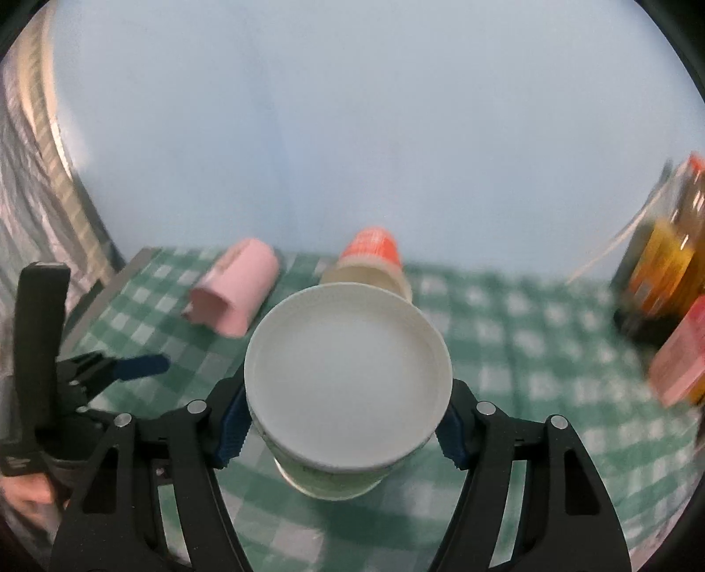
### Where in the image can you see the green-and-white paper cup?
x=348, y=379

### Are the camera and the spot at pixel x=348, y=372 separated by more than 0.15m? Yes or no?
no

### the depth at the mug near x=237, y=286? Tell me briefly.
Looks like 0.25m.

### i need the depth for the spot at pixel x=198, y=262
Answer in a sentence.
Its depth is about 0.39m.

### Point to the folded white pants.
I can't spot any folded white pants.

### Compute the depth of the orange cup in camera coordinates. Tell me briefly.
About 0.23m.

